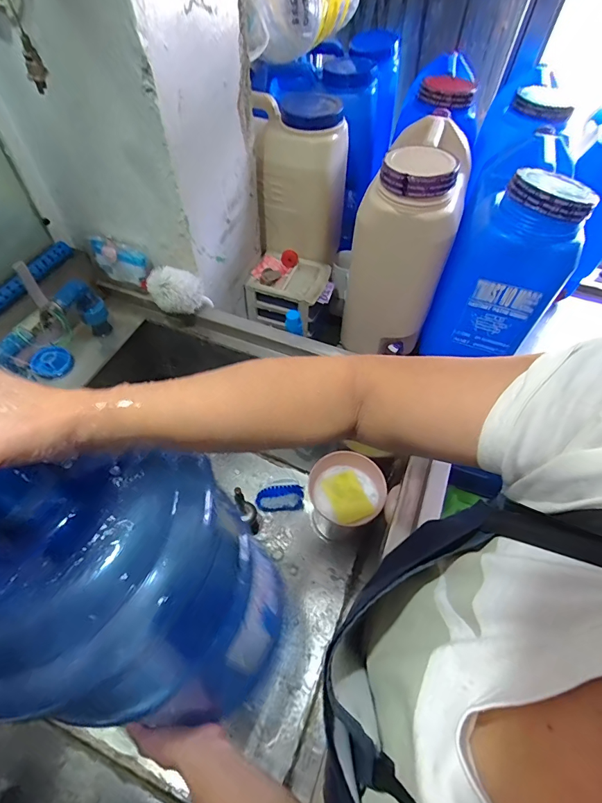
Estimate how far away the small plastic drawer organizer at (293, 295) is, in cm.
92.9
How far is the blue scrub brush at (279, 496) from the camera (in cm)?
89.2
